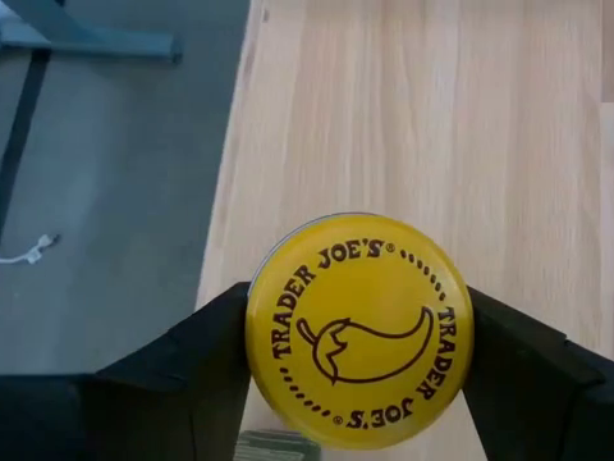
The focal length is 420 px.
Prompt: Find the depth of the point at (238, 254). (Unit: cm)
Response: 22.8

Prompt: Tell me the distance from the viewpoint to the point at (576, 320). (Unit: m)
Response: 0.193

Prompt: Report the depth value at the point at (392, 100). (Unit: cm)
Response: 23.4

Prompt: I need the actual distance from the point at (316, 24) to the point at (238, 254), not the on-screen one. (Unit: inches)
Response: 5.8

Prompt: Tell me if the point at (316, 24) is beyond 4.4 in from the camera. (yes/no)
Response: yes

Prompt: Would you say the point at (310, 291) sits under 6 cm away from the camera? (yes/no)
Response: no

